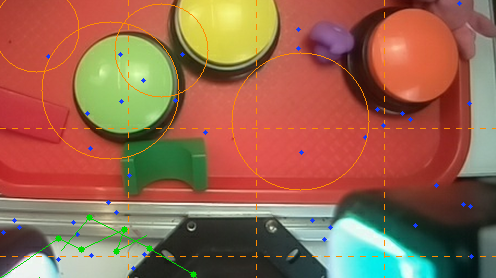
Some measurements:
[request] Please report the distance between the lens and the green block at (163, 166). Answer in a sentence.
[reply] I'd say 11 inches.
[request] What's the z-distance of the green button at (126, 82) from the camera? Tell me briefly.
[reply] Around 10 inches.
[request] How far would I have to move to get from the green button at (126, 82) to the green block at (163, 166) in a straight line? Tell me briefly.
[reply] Somewhere around 3 inches.
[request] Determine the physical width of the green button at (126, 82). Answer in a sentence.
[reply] My estimate is 3 inches.
